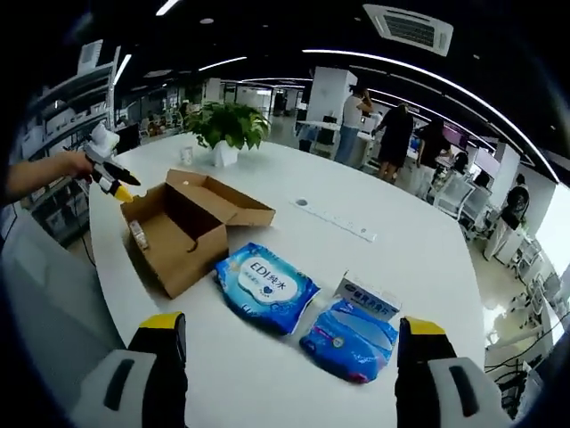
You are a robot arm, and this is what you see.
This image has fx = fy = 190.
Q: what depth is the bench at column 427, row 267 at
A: 17.2 inches
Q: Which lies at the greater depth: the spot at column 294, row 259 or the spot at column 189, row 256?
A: the spot at column 294, row 259
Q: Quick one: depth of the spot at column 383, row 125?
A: 87.8 inches
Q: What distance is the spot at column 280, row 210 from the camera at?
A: 21.8 inches
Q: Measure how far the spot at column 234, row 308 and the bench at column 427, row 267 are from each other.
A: 20.3 inches
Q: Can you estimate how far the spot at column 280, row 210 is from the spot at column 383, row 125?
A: 103.8 inches
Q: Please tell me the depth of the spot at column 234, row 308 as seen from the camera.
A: 11.7 inches
